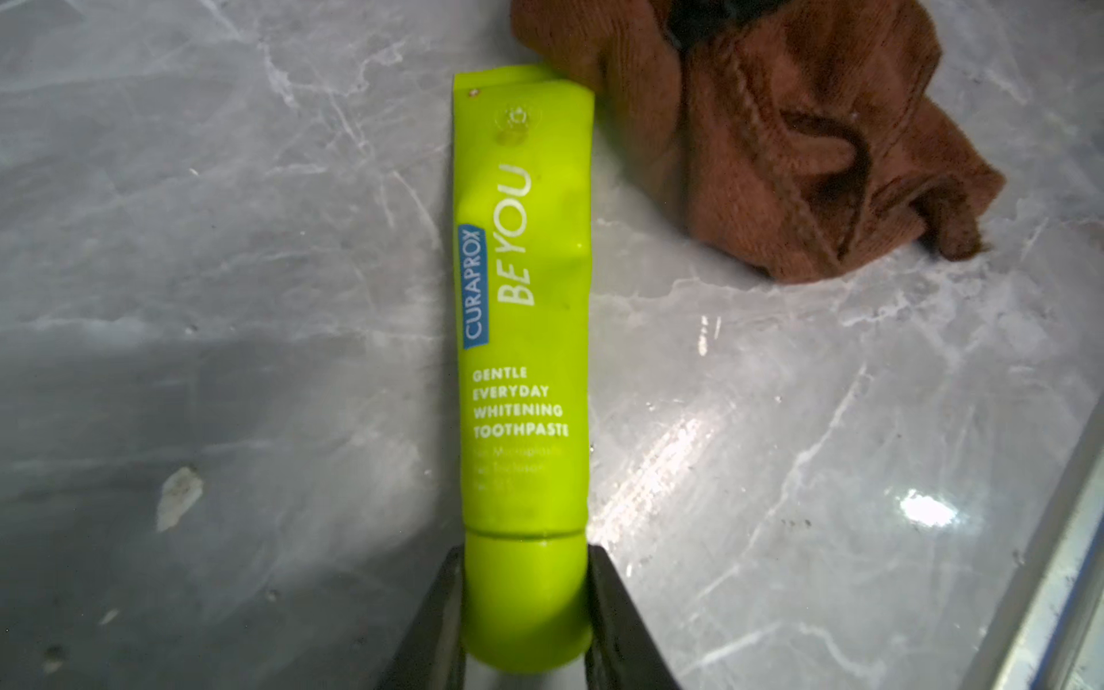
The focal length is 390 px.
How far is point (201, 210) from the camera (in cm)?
10.6
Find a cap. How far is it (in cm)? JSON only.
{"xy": [525, 597], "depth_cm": 8.2}
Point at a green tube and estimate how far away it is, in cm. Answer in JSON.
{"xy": [522, 357], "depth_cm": 9.2}
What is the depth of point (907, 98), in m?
0.128
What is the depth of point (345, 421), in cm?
10.2
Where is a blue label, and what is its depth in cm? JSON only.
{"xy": [474, 286], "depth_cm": 9.7}
